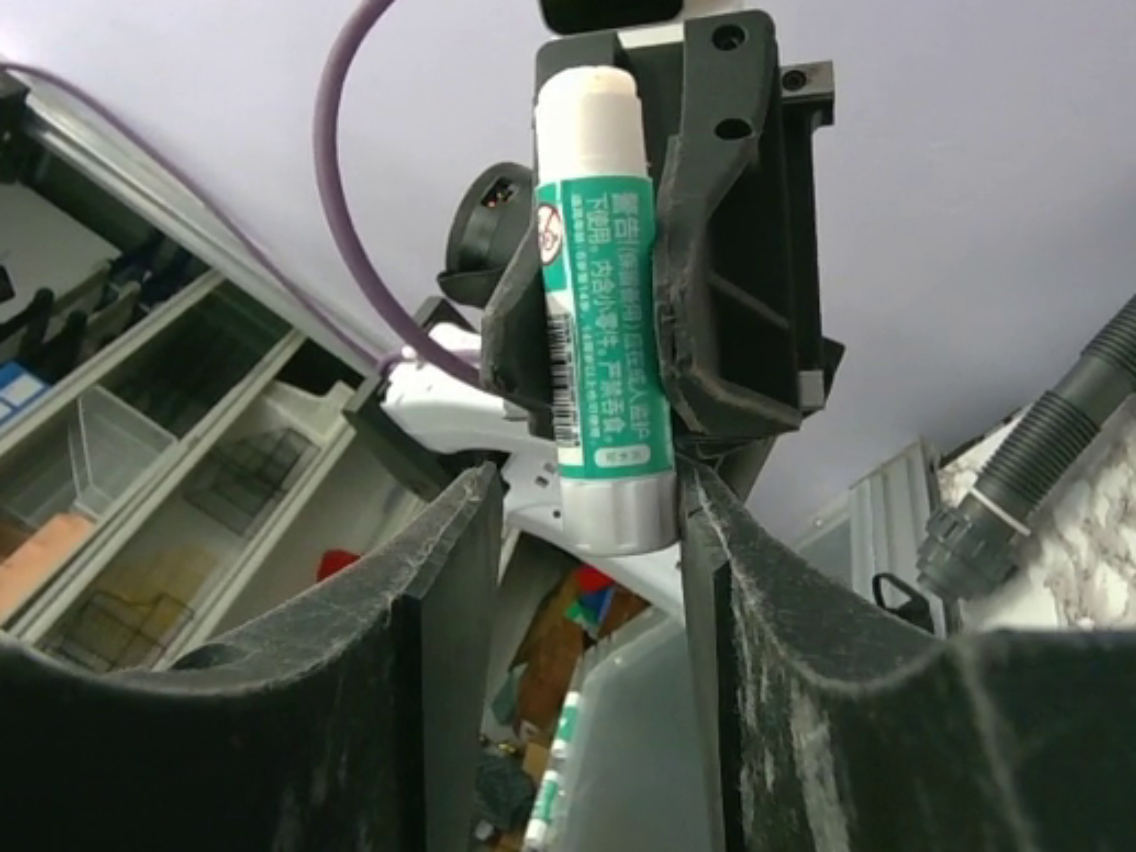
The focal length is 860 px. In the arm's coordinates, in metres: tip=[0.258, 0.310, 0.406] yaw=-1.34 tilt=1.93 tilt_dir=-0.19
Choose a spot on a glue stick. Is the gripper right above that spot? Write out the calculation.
Glue stick: at (611, 429)
Spot straight below the gripper: (588, 481)
Offset right in the picture ≈ 0.014 m
Offset up in the picture ≈ -0.011 m (measured parallel to the ground, though from here the point appears above the landing spot)
Picture right, in the arm's axes = (cos(yaw), sin(yaw)) = (cos(-1.34), sin(-1.34)) = (0.229, -0.973)
Picture up, in the arm's axes = (-sin(yaw), cos(yaw)) = (0.973, 0.229)
Move = offset right × picture right + offset up × picture up = 0.014 × (0.229, -0.973) + (-0.011) × (0.973, 0.229) = (-0.007, -0.016) m
Target = tip + move = (0.258, 0.310) + (-0.007, -0.016) = (0.251, 0.294) m
Distance to move = √((-0.007)² + (-0.016)²) = 0.017 m
Lined up (within 0.02 m)? 0.017 < 0.02, so yes
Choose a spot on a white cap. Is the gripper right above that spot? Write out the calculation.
White cap: at (587, 121)
Spot straight below the gripper: (588, 481)
Offset right in the picture ≈ 0.045 m
Offset up in the picture ≈ 0.005 m
Picture right, in the arm's axes = (cos(yaw), sin(yaw)) = (cos(-1.34), sin(-1.34)) = (0.229, -0.973)
Picture up, in the arm's axes = (-sin(yaw), cos(yaw)) = (0.973, 0.229)
Move = offset right × picture right + offset up × picture up = 0.045 × (0.229, -0.973) + 0.005 × (0.973, 0.229) = (0.015, -0.043) m
Target = tip + move = (0.258, 0.310) + (0.015, -0.043) = (0.273, 0.267) m
Distance to move = √(0.015² + (-0.043)²) = 0.046 m
Lined up (within 0.02 m)? 0.046 ≥ 0.02, so no
